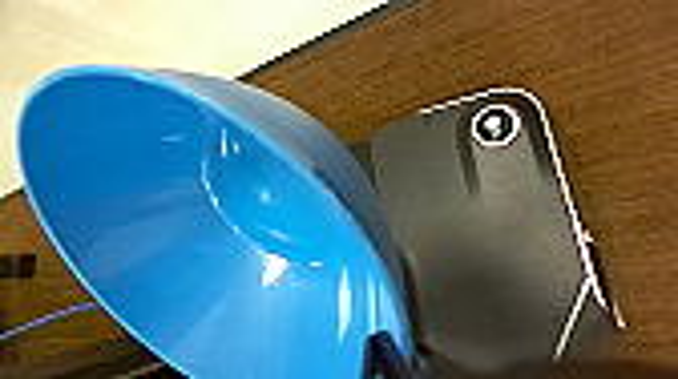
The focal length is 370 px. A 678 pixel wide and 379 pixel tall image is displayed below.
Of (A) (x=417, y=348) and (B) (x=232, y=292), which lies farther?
(A) (x=417, y=348)

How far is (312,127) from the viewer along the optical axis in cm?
13.0

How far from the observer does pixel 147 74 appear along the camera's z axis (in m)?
0.106

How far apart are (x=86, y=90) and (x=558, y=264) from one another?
0.441 meters

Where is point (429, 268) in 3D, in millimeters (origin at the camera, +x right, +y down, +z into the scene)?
(118, 101, 469)

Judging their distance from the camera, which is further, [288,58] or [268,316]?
[288,58]

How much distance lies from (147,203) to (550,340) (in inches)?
16.15

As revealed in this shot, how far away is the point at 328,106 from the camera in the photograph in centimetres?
79.6

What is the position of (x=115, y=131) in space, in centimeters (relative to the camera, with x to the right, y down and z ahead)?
(-9.8, -2.6, 16.0)

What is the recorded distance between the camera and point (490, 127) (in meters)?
0.457

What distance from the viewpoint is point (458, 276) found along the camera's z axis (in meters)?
0.450

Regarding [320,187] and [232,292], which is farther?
[232,292]

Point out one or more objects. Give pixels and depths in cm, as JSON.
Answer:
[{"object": "blue bowl", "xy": [191, 215], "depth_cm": 20.2}]

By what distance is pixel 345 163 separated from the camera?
128mm

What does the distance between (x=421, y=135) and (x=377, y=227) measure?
0.412 metres

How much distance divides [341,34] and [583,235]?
2.093 ft

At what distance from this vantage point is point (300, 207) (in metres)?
0.188

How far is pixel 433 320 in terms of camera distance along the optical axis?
1.491 ft
